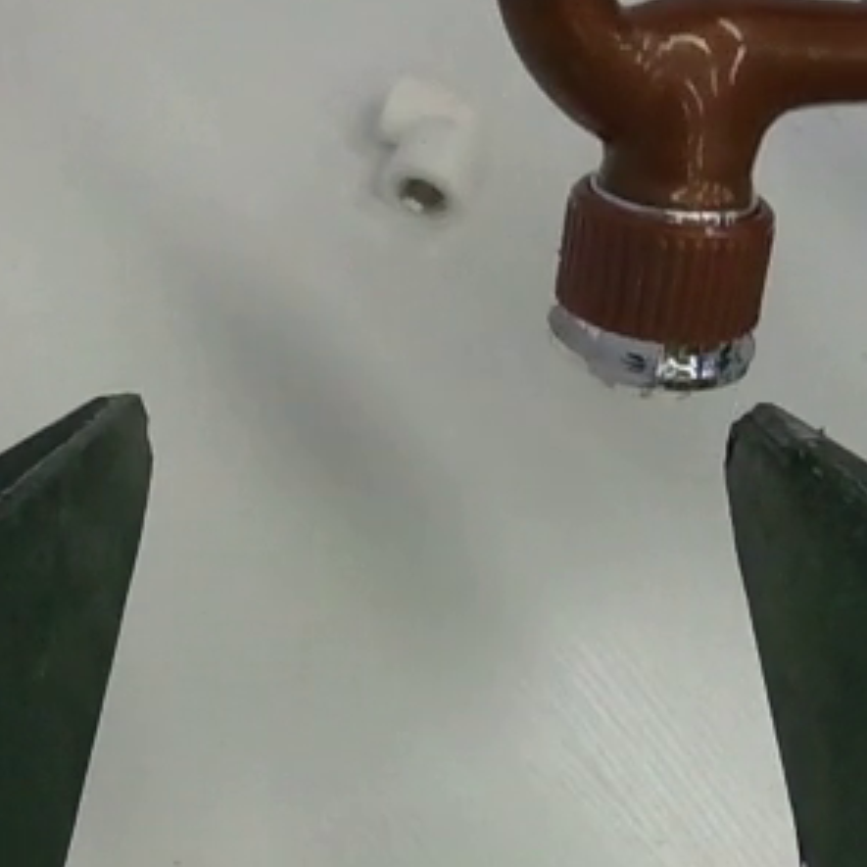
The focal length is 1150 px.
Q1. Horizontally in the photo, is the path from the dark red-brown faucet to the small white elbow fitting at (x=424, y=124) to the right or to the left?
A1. Left.

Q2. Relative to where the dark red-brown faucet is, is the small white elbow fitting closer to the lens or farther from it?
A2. Farther.

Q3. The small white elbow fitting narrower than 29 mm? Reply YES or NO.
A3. NO.

